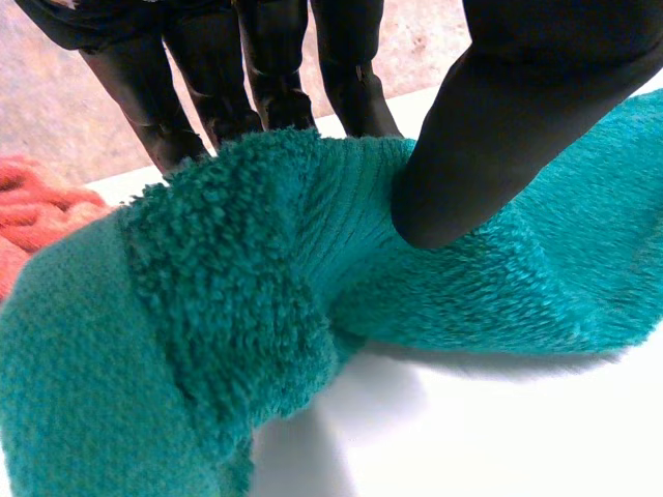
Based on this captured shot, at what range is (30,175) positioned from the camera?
287 millimetres

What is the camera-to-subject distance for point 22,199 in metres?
0.272

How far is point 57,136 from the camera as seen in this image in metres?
0.516

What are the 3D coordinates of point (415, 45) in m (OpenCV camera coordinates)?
(0.139, -0.346, 0.675)

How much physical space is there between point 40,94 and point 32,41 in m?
0.057

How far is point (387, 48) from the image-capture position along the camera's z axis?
0.659 m

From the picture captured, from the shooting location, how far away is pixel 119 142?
1.792 ft

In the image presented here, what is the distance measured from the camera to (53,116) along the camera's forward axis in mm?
504

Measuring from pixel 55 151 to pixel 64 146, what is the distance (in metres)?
0.013

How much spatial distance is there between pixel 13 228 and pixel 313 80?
0.465m

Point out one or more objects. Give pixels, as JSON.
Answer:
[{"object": "green towel", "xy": [258, 342]}]

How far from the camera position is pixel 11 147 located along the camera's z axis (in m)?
0.502

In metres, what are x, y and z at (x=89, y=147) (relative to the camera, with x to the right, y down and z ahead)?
(-0.323, -0.139, 0.536)

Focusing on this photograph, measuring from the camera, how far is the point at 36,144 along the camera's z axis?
0.511 meters
